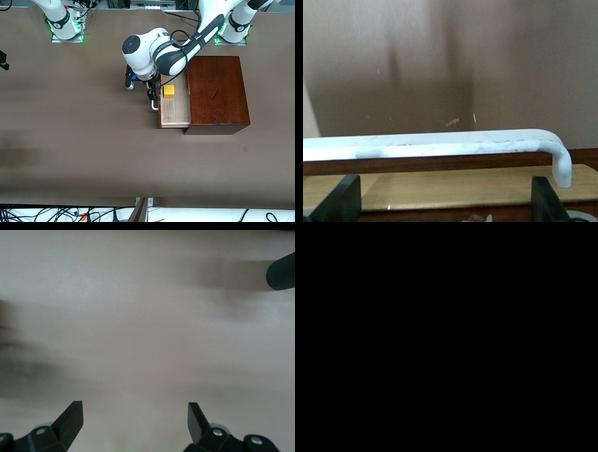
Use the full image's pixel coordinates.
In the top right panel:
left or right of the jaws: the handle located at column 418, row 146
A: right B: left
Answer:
B
